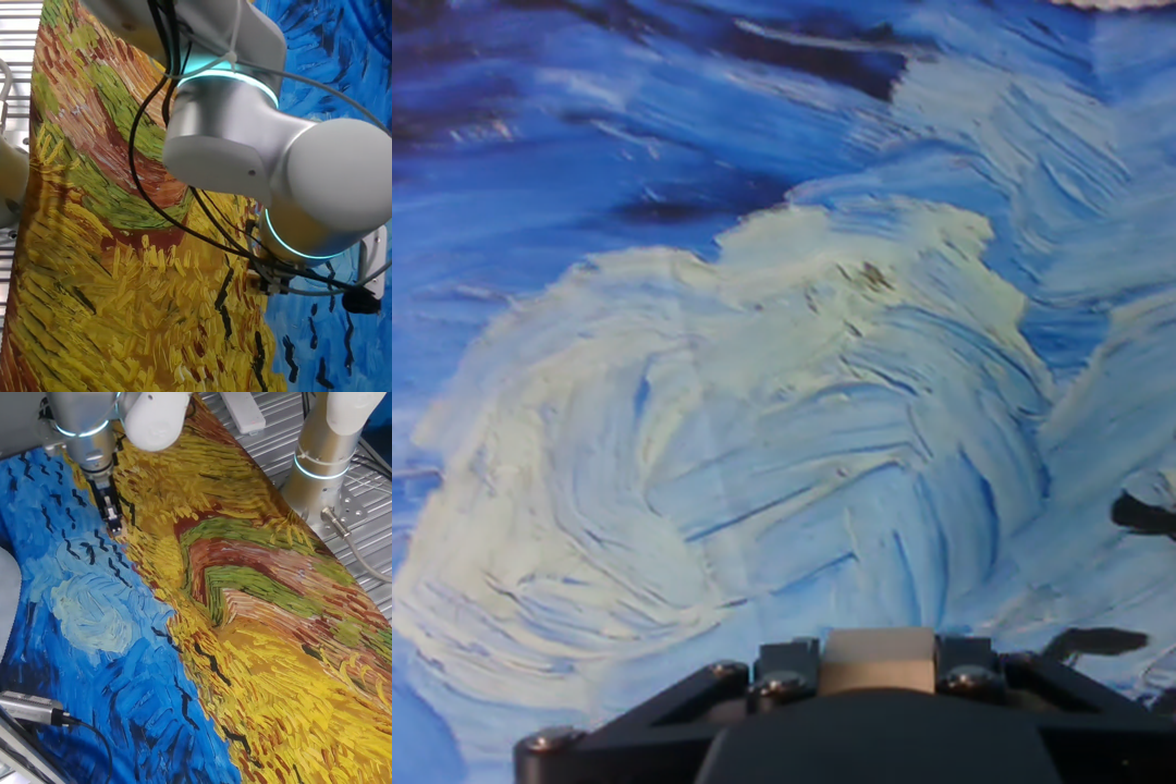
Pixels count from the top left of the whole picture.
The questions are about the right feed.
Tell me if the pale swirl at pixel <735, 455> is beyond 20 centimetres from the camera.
Yes
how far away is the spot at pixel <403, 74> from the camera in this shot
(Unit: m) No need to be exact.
Maybe 0.33 metres.
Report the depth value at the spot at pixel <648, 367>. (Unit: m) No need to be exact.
That's 0.32 metres.
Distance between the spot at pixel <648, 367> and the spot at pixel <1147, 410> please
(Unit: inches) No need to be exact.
I get 6 inches.
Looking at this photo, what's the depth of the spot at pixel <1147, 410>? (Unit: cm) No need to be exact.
That's 31 centimetres.
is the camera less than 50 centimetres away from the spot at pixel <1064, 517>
Yes
